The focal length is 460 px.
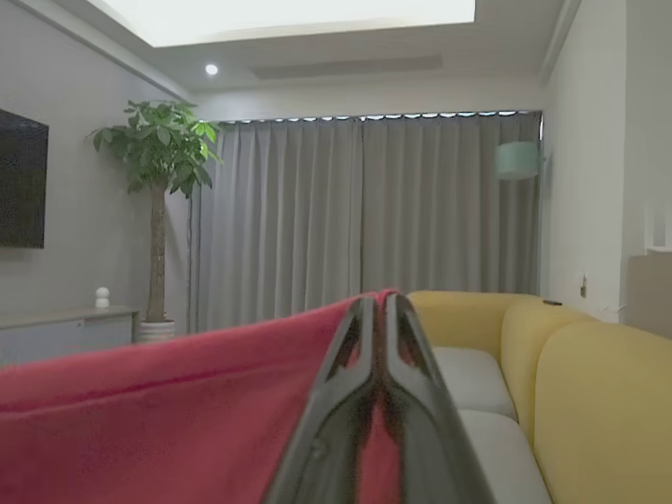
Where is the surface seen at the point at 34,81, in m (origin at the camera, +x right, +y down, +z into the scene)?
(-1.736, -0.982, 2.809)

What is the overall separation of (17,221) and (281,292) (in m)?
1.882

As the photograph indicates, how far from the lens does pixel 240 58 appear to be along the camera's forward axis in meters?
3.573

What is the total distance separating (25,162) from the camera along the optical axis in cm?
262.8

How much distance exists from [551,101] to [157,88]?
302.7cm

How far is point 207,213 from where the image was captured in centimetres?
412.8

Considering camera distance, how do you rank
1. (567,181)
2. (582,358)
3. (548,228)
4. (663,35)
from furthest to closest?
(548,228)
(567,181)
(663,35)
(582,358)

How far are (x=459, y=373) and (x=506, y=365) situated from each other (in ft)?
0.834

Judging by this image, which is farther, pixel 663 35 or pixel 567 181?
pixel 567 181

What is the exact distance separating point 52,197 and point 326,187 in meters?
1.883

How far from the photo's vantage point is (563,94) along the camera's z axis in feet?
8.843

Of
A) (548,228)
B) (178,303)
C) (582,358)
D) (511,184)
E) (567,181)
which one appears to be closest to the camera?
(582,358)

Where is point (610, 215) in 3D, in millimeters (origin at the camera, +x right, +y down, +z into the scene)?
(1054, -142, 1685)

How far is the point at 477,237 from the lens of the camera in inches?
136.95

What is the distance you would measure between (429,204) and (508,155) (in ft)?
2.585

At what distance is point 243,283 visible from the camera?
3990mm

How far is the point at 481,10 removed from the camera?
2694 mm

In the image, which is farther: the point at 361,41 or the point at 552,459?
the point at 361,41

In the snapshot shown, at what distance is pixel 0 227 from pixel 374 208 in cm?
239.2

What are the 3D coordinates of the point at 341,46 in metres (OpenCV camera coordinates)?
(0.045, -1.433, 3.270)

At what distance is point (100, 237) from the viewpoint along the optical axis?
323.4 cm

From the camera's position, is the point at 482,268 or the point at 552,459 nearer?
the point at 552,459

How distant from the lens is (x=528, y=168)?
292.8 centimetres
